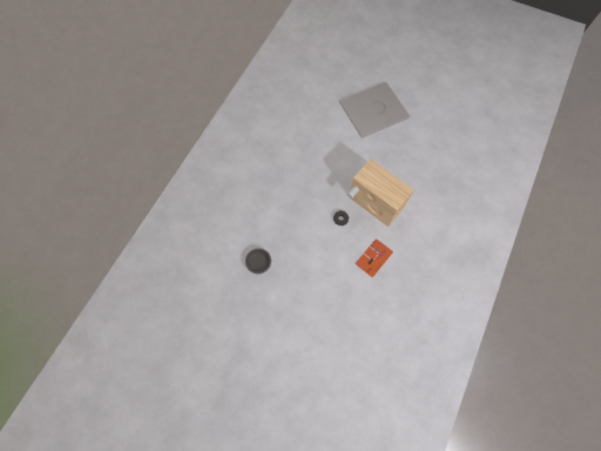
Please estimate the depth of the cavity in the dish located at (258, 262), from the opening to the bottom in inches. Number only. 0.6
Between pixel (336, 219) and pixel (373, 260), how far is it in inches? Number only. 5.4
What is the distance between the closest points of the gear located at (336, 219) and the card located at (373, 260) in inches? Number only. 3.1
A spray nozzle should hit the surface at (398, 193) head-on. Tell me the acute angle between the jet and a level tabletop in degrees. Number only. 90
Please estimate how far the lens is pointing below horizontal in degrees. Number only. 69
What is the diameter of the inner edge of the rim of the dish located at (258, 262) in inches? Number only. 2.2
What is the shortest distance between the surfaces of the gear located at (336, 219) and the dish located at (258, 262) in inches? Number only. 7.2
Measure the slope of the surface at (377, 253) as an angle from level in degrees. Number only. 0
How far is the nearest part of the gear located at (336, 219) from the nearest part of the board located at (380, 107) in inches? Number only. 8.9
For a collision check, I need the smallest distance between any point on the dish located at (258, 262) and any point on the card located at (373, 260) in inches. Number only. 8.0
